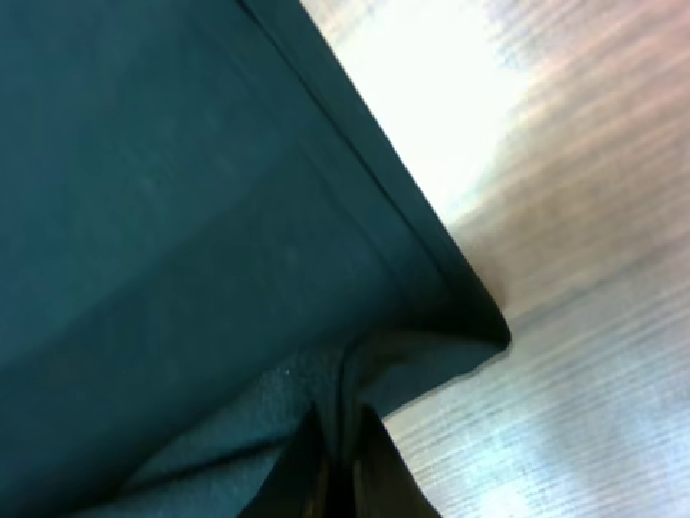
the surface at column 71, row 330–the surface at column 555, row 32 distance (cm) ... 22.7
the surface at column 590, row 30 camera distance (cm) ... 14.7
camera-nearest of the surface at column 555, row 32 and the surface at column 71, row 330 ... surface at column 555, row 32
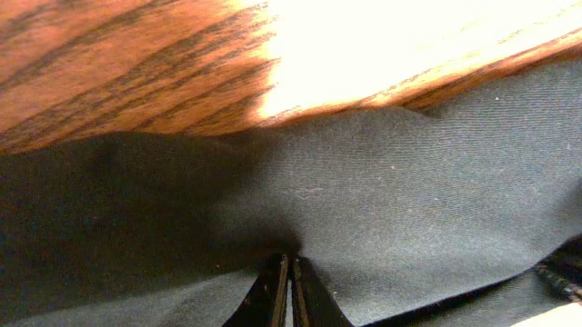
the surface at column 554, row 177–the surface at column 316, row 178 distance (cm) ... 9.0
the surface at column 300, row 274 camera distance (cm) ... 7.7
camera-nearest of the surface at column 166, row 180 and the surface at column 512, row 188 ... surface at column 166, row 180
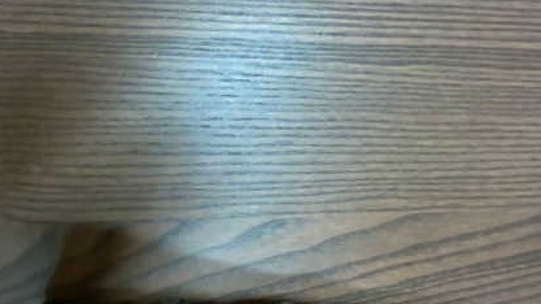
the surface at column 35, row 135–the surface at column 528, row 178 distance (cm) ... 27.5
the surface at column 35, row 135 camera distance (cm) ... 18.5
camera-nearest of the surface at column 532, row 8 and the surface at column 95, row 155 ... surface at column 95, row 155
